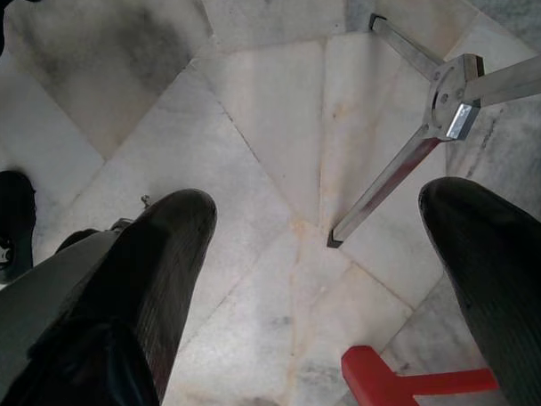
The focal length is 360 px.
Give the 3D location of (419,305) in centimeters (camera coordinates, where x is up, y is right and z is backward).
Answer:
(-20.5, 29.8, -72.0)

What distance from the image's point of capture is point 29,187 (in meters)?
0.613

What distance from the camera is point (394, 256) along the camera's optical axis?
0.701 m

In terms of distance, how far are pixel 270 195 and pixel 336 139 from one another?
15.8 cm

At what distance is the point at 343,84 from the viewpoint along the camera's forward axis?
648 millimetres

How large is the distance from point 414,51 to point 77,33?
535 millimetres

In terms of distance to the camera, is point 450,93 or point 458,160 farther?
point 458,160

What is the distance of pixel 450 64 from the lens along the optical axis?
14.49 inches

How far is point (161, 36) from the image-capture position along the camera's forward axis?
23.96 inches

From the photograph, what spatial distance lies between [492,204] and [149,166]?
61.7cm

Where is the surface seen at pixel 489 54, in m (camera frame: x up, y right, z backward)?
(0.280, 0.414, -0.670)

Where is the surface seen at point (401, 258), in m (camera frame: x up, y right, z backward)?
(-0.108, 0.256, -0.703)

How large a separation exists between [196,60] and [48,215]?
371mm

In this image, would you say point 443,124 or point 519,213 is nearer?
point 519,213

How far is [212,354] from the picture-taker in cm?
69.1

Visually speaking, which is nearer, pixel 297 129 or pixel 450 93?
pixel 450 93

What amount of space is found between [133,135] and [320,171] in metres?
0.337

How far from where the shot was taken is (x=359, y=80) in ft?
2.130

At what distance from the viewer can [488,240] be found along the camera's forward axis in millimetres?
73

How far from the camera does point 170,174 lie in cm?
64.0

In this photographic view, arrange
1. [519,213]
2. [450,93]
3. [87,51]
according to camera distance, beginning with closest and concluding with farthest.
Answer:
[519,213] → [450,93] → [87,51]

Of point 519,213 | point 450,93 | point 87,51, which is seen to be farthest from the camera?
point 87,51

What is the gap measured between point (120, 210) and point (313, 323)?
417 millimetres
